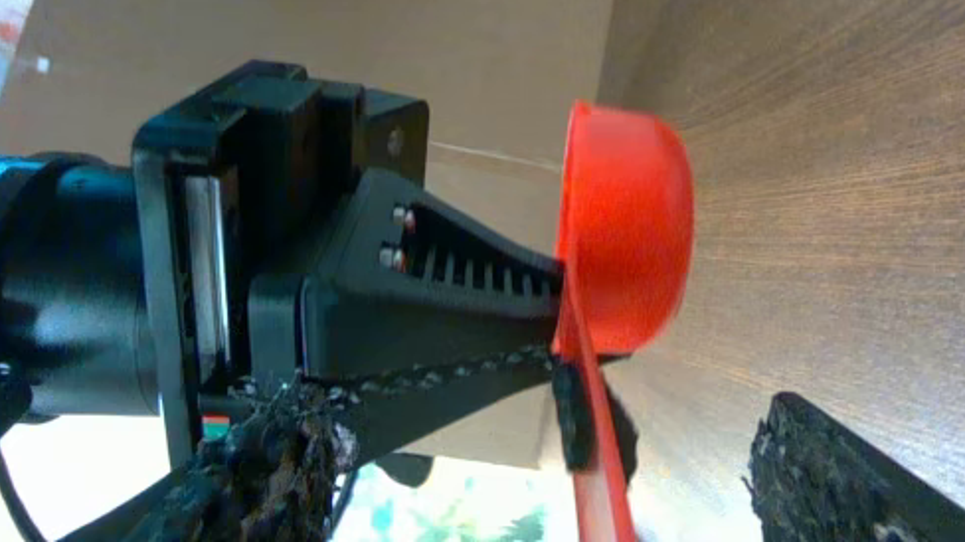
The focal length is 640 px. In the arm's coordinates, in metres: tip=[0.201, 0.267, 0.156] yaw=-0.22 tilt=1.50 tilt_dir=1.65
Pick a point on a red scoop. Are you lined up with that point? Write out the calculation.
Red scoop: pixel (631, 234)
Where the gripper would land if it went straight down: (602, 427)
Error right in the image ≈ -0.006 m (measured in the arm's xy plane; from this camera angle, the point appears right of the landing spot)
Error up in the image ≈ 0.049 m
Image right, in the arm's axes = (cos(yaw), sin(yaw)) = (cos(-0.22), sin(-0.22)) = (0.976, -0.218)
Image up, in the arm's axes = (-sin(yaw), cos(yaw)) = (0.218, 0.976)
Move = error right × image right + error up × image up = -0.006 × (0.976, -0.218) + 0.049 × (0.218, 0.976) = (0.005, 0.049) m
Target = tip + move = (0.201, 0.267) + (0.005, 0.049) = (0.206, 0.316) m
Distance to move = √(0.005² + 0.049²) = 0.049 m
Lined up (within 0.02 m)? 0.049 ≥ 0.02, so no
